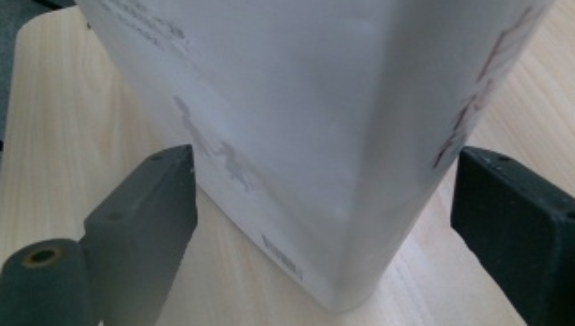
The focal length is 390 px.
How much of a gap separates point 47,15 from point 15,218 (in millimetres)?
195

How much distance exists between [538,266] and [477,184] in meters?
0.023

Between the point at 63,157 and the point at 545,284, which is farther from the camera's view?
the point at 63,157

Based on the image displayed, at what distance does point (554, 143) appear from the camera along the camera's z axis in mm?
237

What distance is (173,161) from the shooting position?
0.298 feet

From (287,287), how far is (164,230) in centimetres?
13.8

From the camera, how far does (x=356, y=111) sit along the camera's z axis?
7.2 cm

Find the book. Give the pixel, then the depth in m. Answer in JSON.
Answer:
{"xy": [342, 155], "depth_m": 0.085}

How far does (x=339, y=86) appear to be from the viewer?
70 mm

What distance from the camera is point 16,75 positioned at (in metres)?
0.301

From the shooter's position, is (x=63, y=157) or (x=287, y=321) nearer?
(x=287, y=321)

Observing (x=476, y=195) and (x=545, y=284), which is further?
(x=476, y=195)

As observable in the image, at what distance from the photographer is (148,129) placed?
26.6cm

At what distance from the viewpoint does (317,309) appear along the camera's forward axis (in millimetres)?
202

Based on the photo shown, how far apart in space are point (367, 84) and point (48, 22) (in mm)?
362

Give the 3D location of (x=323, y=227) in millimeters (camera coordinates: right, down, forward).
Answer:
(11, 20, 121)

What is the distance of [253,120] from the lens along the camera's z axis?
0.337ft

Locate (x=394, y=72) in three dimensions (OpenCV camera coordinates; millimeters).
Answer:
(18, -15, 63)
